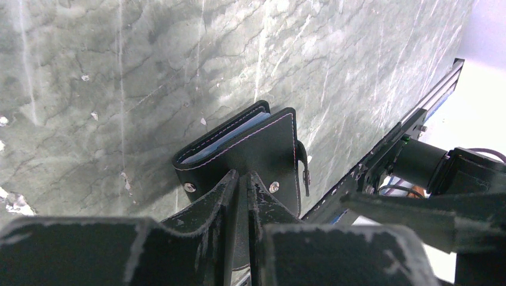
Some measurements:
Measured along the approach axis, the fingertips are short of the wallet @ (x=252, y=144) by 0.5 inches.
